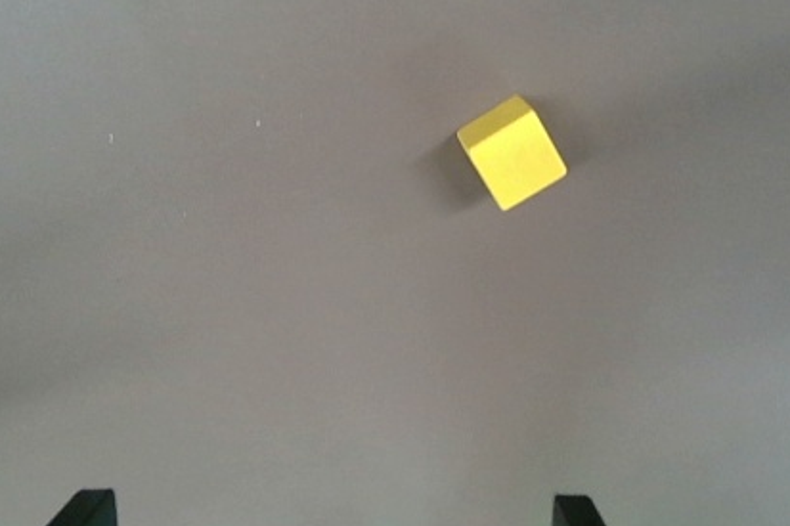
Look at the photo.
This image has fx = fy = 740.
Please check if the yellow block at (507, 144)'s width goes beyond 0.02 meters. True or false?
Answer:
True
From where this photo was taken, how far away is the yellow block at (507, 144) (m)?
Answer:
0.474
